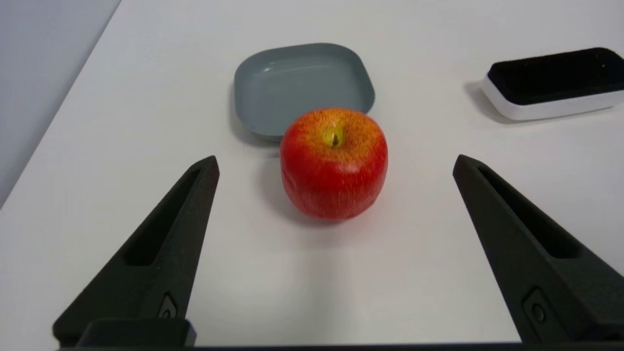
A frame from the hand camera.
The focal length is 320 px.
- Looking at this photo, what's the depth of the glossy red apple? Measure in cm.
- 19.8 cm
- At which pixel can you see a grey plate, and how far away, in cm?
- column 302, row 78, 34.8 cm
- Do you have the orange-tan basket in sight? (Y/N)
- N
- Pixel column 213, row 22 or pixel column 447, row 78: which one is nearer the camera?
- Pixel column 447, row 78
